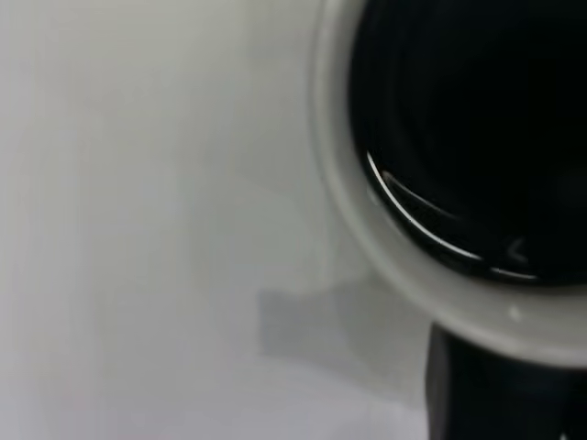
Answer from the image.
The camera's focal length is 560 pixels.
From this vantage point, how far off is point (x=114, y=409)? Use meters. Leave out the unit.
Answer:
0.219
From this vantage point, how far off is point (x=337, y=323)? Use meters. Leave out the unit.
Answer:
0.190
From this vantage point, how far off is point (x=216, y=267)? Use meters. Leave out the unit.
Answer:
0.195
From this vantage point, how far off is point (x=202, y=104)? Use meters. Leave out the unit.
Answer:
0.189
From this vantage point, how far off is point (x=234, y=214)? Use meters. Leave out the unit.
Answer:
0.193
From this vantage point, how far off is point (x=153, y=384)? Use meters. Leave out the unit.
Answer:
0.210
